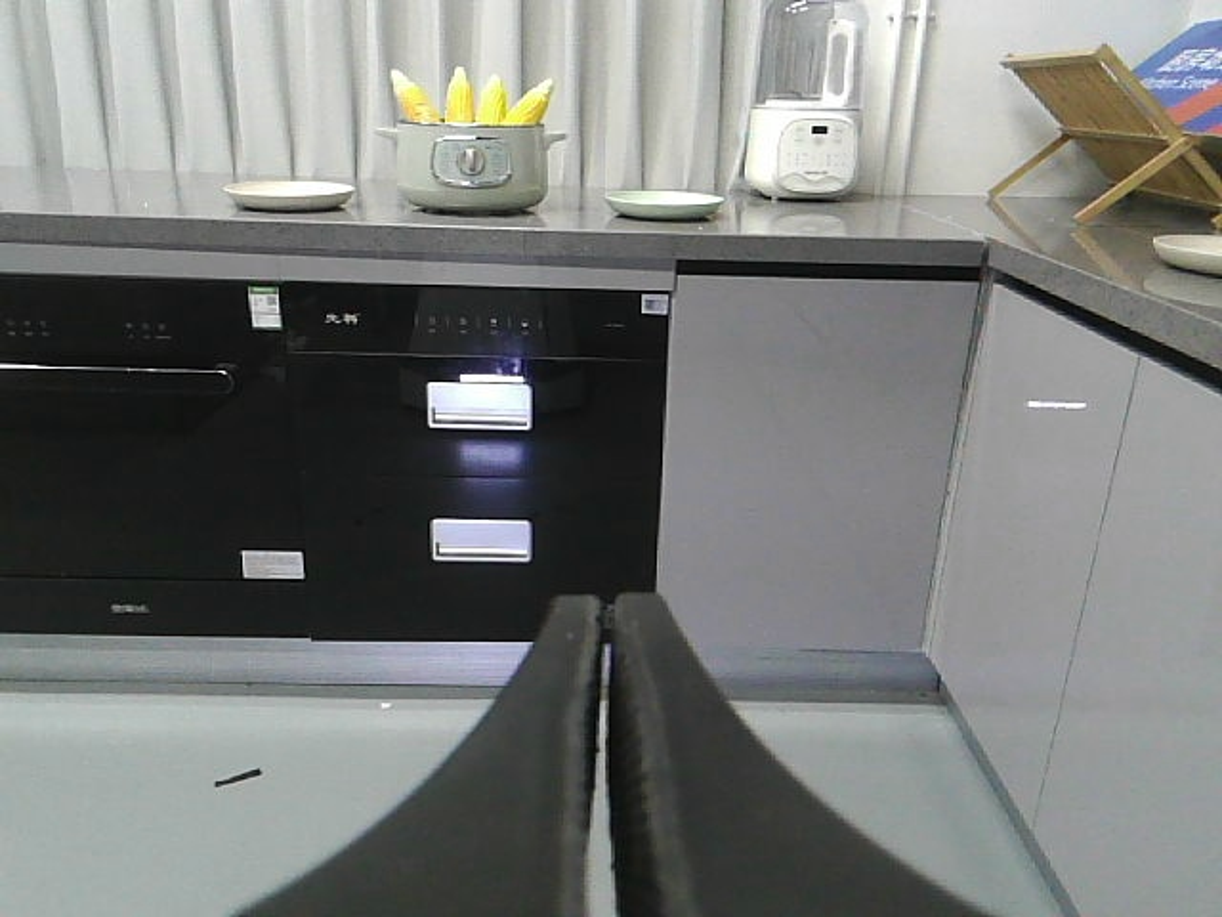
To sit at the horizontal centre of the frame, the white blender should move left.
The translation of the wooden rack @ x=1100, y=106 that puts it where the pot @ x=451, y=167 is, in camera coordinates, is 42.1 inches left, 6.0 inches down and 7.3 inches back.
